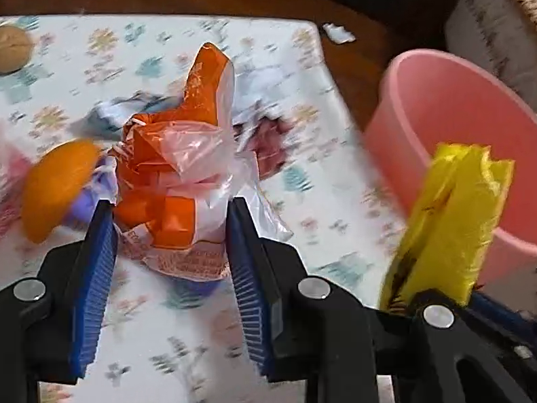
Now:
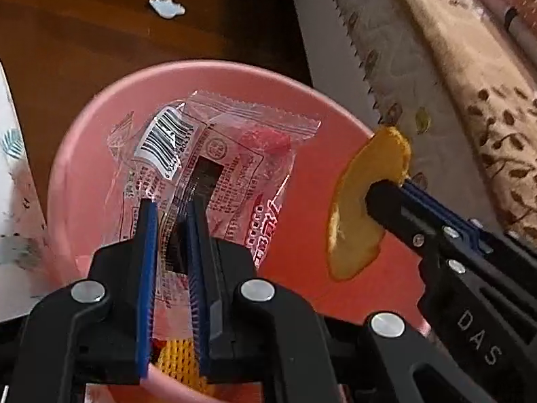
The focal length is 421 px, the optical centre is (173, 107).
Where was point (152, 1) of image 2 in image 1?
[326, 26]
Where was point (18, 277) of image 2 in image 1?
[359, 154]
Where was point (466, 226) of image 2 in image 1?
moved
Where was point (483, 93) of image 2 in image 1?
out of view
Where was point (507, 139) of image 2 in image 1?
out of view
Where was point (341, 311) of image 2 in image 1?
hidden
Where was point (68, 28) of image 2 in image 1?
hidden
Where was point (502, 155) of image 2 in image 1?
out of view
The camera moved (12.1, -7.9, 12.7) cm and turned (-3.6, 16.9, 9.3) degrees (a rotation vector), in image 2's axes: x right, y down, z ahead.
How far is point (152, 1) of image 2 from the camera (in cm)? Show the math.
Match in image 1: (326, 26)
Lens distortion: too large to triangulate
Depth by eye ≈ 130.4 cm
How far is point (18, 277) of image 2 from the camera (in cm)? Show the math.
Match in image 1: (359, 154)
Lens distortion: too large to triangulate
Depth by eye ≈ 17.6 cm
